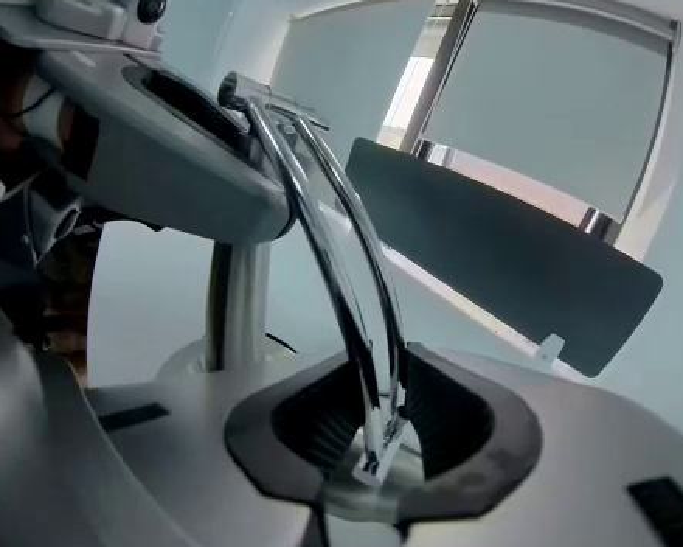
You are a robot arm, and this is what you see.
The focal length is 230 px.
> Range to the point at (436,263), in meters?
0.513 m
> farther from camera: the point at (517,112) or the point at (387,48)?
the point at (387,48)
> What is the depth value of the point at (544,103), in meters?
0.405 m
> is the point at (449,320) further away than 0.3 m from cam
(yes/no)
yes
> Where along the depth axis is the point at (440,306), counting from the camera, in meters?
0.461 m
